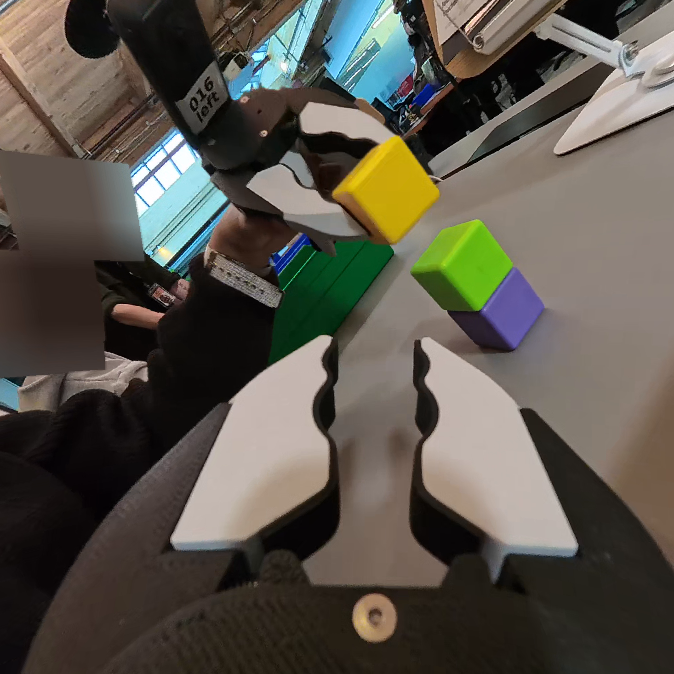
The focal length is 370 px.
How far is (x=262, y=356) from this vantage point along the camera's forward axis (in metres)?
0.379

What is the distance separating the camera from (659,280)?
190 millimetres

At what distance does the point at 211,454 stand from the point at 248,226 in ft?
0.904

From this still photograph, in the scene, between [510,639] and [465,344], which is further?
[465,344]

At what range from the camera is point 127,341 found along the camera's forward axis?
1366 mm

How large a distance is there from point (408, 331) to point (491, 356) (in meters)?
0.140

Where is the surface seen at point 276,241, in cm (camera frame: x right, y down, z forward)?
(-5.1, -8.4, 34.6)

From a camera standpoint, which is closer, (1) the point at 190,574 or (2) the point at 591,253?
(1) the point at 190,574

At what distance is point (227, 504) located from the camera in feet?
0.231

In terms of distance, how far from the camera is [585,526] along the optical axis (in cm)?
6.0

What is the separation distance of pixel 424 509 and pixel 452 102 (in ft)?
8.218

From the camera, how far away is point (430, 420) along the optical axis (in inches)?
3.79

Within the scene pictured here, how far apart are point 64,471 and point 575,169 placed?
1.757 ft

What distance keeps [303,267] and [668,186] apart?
16.34 inches

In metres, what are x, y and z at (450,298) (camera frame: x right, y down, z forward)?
(0.076, -0.025, 0.239)

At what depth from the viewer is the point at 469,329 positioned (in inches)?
10.28

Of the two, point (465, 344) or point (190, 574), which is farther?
point (465, 344)

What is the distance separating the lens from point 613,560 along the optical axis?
0.055 m

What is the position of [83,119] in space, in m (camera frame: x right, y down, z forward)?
(-3.186, -2.764, 5.368)

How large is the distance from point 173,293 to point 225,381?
139.3 centimetres

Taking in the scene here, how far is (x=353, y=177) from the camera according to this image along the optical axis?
21.0 cm
